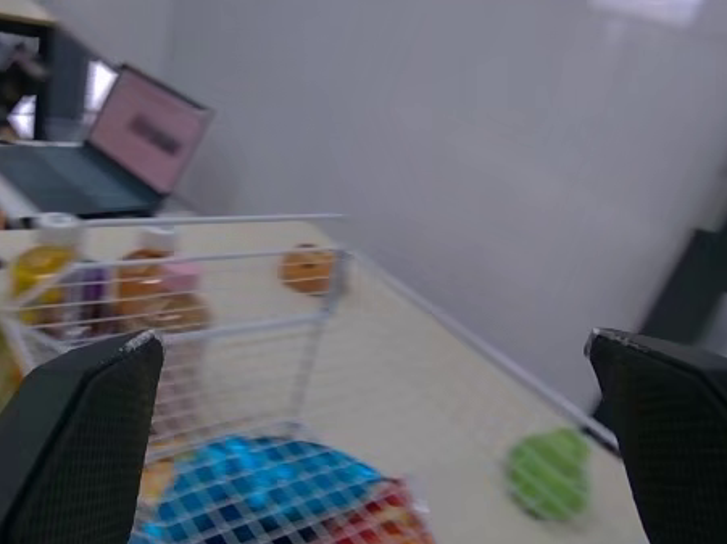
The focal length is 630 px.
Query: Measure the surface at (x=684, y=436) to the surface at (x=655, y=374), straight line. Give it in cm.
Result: 1.0 cm
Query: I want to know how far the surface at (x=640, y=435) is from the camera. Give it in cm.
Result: The camera is 9.1 cm from the surface at (x=640, y=435).
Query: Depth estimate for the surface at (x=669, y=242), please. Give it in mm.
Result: Estimated at 776 mm.
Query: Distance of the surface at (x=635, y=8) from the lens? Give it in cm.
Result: The camera is 78.7 cm from the surface at (x=635, y=8).
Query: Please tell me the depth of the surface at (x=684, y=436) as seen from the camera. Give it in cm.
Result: The depth is 8.0 cm.
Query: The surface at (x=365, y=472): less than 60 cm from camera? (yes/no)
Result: Yes
